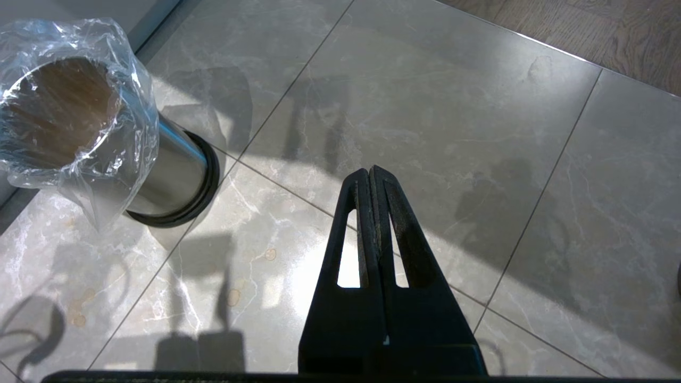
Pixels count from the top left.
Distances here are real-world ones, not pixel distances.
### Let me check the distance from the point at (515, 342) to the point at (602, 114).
505 millimetres.

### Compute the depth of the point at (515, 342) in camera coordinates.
609 millimetres.

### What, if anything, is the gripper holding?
Nothing

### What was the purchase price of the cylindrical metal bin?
The photo cannot show what the bin cost, so its price cannot be determined.

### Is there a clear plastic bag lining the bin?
Yes, a clear plastic bag lines the bin.

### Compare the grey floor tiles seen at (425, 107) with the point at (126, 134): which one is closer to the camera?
The point at (126, 134).

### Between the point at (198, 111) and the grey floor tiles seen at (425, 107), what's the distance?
523 millimetres.

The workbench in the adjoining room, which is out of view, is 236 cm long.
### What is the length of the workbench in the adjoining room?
The workbench in the adjoining room is 236 cm long.

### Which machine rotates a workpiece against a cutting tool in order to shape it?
A lathe

